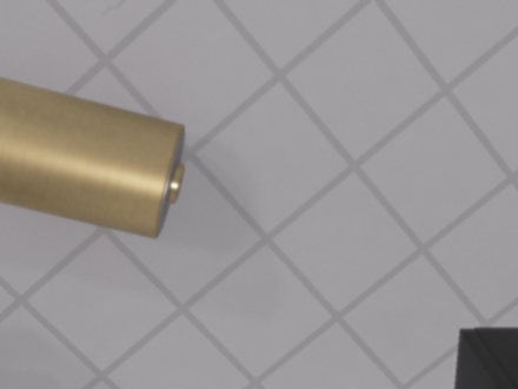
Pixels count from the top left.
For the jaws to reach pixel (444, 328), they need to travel 1.6 inches to the right, 0.0 inches up and 0.5 inches forward.
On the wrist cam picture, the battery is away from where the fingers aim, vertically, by 1.5 inches up.
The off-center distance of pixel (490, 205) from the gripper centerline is 1.9 inches to the right.
